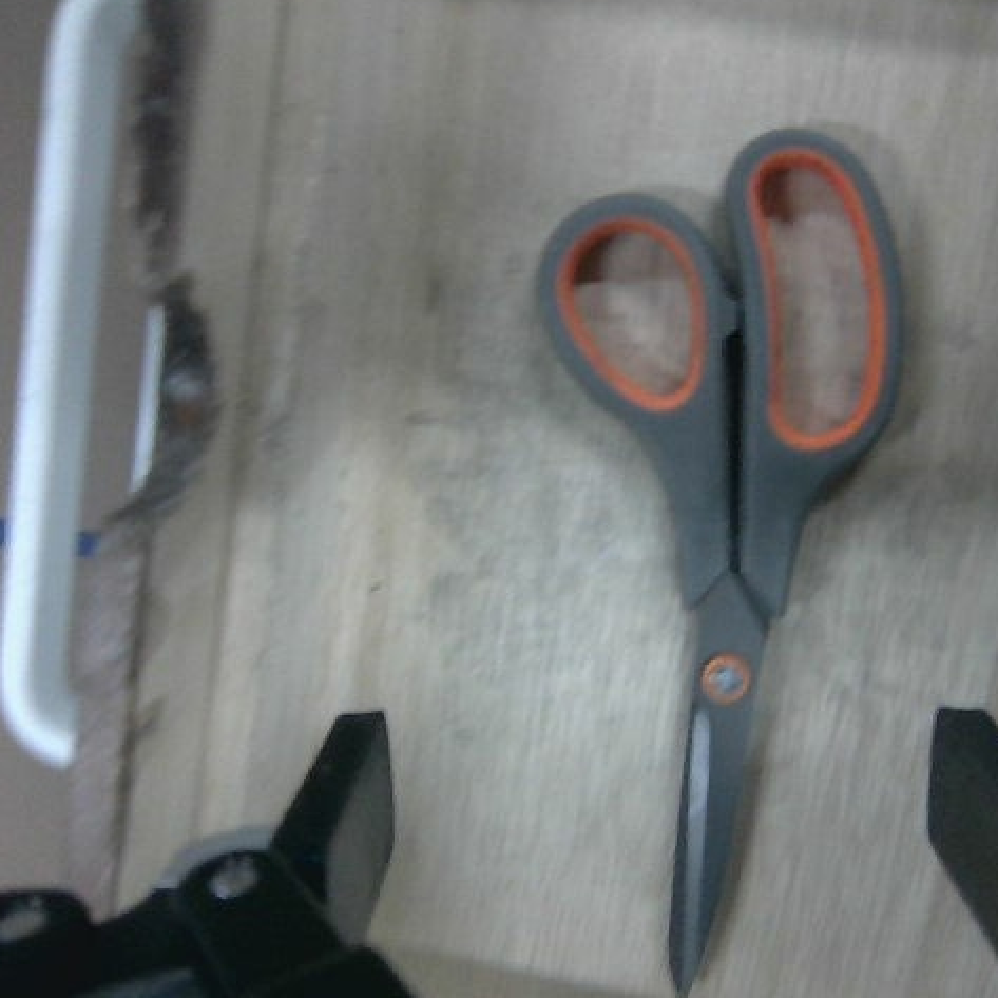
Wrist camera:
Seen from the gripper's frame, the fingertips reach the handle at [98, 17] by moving one hundred eight millimetres to the left, one hundred twenty-one millimetres up and fifty-five millimetres forward.
